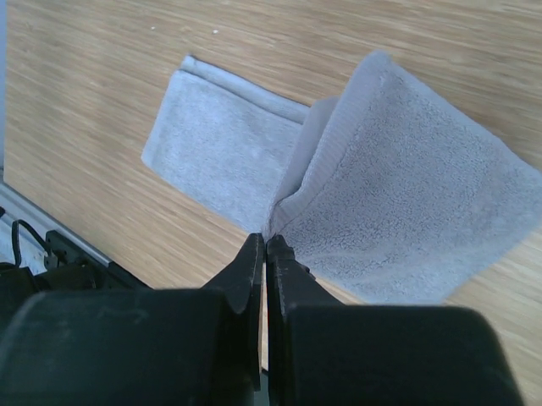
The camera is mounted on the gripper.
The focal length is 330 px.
**distance from camera to the surface at [434, 261]?**
Approximately 24.3 cm.

**The surface at [145, 221] and the surface at [508, 33]: which of them is farther from the lens?**
The surface at [145, 221].

**nearer the camera? the surface at [451, 267] or the surface at [202, 22]**
The surface at [451, 267].

**The surface at [21, 31] — depth?**
Approximately 45.1 cm.

**Distance from camera to the surface at [264, 130]: does it exceed 40 cm? (yes/no)**
No.

